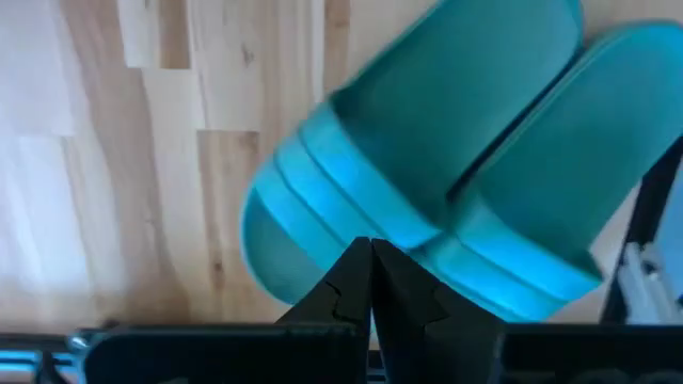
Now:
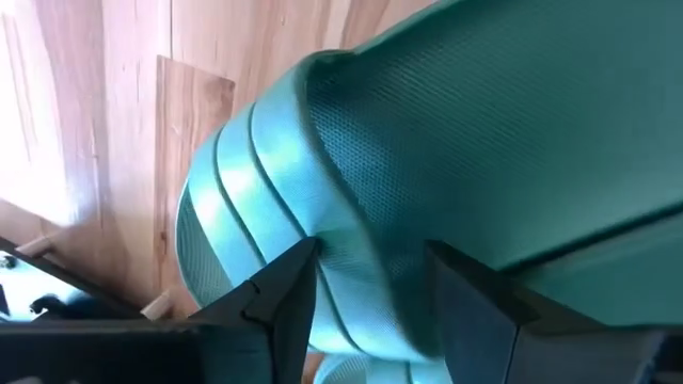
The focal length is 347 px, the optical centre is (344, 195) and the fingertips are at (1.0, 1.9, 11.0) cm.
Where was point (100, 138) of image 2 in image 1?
[153, 205]
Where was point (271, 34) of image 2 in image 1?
[278, 98]
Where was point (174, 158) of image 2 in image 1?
[220, 201]
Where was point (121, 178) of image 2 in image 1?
[174, 229]
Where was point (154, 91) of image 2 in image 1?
[196, 155]
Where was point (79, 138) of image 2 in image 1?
[134, 209]
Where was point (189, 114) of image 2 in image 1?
[227, 164]
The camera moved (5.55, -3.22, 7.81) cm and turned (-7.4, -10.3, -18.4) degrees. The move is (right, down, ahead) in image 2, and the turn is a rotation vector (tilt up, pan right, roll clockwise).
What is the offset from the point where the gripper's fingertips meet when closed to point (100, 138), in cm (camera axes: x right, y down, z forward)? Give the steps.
Match in image 1: (153, 205)
Lens distortion: small
With the camera's turn undone = (153, 205) rotated by (7.4, 10.3, 18.4) degrees = (238, 114)
Disparity in x = 238 - 100 = 138 px
Pixels from centre = 238 - 344 = -106 px
Depth = (focal length · move right - pixels from centre · move ahead) / disparity = (347 · 5.55 - (-106) · 7.81) / 138 = (1925.85 - (-827.86)) / 138 = 2753.71 / 138 = 20.0 cm
Right of the camera = (x - centre x) · depth / focal length = (100 - 344) · 20.0 / 347 = -14.1 cm
Down from the camera = (y - centre y) · depth / focal length = (138 - 195) · 20.0 / 347 = -3.3 cm
From the fingertips = (right, down, depth) - fingertips = (-14.1, -3.3, 20.0) - (1.0, 1.9, 11.0) = (-15.1, -5.2, 9.0) cm
Between the fingers? no
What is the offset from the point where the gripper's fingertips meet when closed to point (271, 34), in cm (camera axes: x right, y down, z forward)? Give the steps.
Match in image 1: (278, 98)
Lens distortion: small
With the camera's turn undone = (278, 98) rotated by (7.4, 10.3, 18.4) degrees = (381, 43)
Disparity in x = 381 - 271 = 110 px
Pixels from centre = 381 - 344 = 37 px
Depth = (focal length · move right - pixels from centre · move ahead) / disparity = (347 · 5.55 - 37 · 7.81) / 110 = (1925.85 - 288.97) / 110 = 1636.88 / 110 = 14.9 cm
Right of the camera = (x - centre x) · depth / focal length = (271 - 344) · 14.9 / 347 = -3.1 cm
Down from the camera = (y - centre y) · depth / focal length = (34 - 195) · 14.9 / 347 = -6.9 cm
From the fingertips = (right, down, depth) - fingertips = (-3.1, -6.9, 14.9) - (1.0, 1.9, 11.0) = (-4.1, -8.8, 3.9) cm
Between the fingers? no
